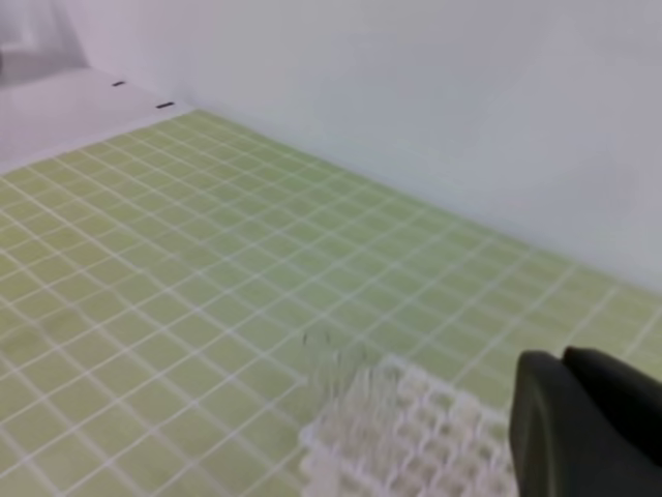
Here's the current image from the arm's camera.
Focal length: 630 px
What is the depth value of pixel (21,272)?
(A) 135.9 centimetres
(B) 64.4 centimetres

B

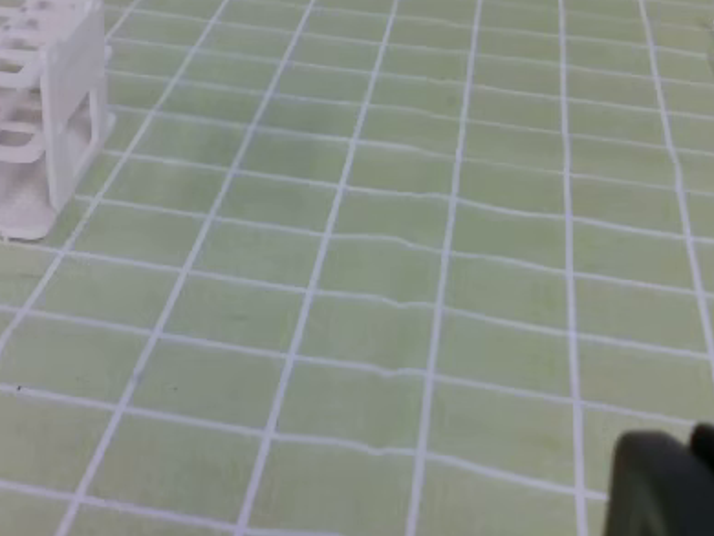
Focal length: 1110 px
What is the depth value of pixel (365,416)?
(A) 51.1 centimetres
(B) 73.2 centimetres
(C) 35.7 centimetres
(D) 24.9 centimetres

C

